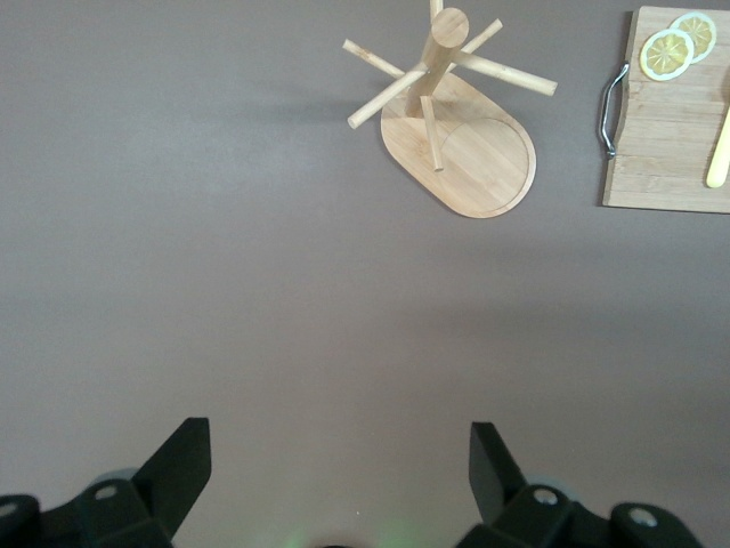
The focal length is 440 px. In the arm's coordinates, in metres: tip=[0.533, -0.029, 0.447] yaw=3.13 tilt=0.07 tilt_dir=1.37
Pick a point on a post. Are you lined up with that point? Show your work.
Post: at (449, 25)
Spot straight below the gripper: (365, 272)
Offset right in the picture ~ 0.064 m
Offset up in the picture ~ 0.204 m
Picture right, in the arm's axes = (cos(yaw), sin(yaw)) = (cos(3.13), sin(3.13)) = (-1.000, 0.012)
Picture up, in the arm's axes = (-sin(yaw), cos(yaw)) = (-0.012, -1.000)
Move = offset right * picture right + offset up * picture up = 0.064 * (-1.000, 0.012) + 0.204 * (-0.012, -1.000) = (-0.066, -0.203) m
Goal = tip + move = (0.533, -0.029) + (-0.066, -0.203) = (0.467, -0.232) m
Length of the move = sqrt((-0.066)**2 + (-0.203)**2) = 0.213 m
Lined up (within 0.02 m)? 0.213 >= 0.02, so no
